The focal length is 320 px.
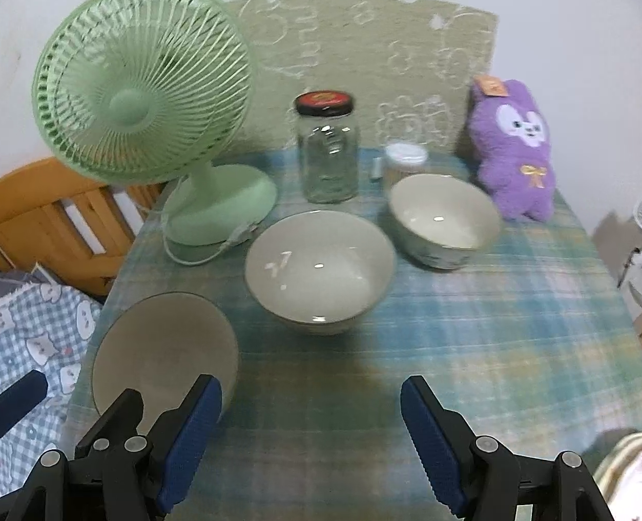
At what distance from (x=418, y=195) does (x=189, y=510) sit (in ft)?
1.266

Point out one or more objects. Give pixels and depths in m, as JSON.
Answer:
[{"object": "smaller bowl", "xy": [444, 221], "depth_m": 0.348}, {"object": "bigger bowl", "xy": [318, 272], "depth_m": 0.307}]

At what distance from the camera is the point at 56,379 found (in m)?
0.447

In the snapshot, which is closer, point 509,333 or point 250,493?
point 250,493

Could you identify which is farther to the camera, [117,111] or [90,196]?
[90,196]

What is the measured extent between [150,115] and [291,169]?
287 mm

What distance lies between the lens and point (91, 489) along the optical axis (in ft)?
0.172

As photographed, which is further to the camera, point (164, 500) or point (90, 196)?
point (90, 196)

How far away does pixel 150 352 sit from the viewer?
229mm

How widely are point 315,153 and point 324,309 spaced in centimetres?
18.4

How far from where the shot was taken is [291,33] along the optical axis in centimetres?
36.1

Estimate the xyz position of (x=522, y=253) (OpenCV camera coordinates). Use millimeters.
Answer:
(262, -17, 352)

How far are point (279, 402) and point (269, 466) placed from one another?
0.188 ft

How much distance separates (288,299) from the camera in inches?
11.48

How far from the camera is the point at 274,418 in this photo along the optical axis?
0.773 feet

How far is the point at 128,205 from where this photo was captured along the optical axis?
22.13 inches

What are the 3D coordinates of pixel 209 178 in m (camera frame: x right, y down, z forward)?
(-0.146, -0.113, 0.394)

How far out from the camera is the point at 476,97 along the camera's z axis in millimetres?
386
